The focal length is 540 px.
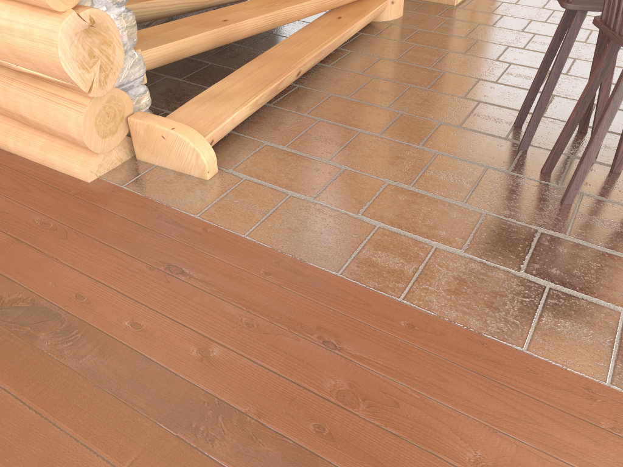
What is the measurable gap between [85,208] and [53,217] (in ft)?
0.51

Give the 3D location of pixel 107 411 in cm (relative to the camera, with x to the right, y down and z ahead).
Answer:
(-71, 62, 186)

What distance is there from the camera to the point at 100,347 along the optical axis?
208 cm

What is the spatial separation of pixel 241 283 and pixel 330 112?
1.71 meters

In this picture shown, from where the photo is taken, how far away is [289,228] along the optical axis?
2.66 m

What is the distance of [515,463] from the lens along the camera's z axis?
173 centimetres

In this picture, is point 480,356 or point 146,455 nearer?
point 146,455

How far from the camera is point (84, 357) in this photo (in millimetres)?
2045

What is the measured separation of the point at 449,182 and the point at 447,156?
11.1 inches

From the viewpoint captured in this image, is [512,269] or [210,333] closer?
[210,333]

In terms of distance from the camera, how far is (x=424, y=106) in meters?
3.72

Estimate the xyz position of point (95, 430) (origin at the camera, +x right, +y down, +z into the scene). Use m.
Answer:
(-0.72, 0.66, 1.81)

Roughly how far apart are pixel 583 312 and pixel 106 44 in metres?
2.53

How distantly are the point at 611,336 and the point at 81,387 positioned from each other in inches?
79.8

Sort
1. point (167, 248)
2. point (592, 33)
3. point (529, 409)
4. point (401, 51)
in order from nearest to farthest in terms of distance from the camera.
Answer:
1. point (529, 409)
2. point (167, 248)
3. point (401, 51)
4. point (592, 33)

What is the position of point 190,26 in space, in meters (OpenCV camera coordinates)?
(-0.81, -1.38, 3.60)

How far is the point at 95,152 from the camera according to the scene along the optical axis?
9.72ft

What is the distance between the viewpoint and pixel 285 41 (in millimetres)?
4142

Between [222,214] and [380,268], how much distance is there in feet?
2.83

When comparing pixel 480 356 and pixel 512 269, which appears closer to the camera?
pixel 480 356

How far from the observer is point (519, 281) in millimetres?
2376

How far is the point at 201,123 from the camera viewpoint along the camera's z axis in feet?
10.2

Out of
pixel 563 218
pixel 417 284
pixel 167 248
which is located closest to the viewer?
pixel 417 284
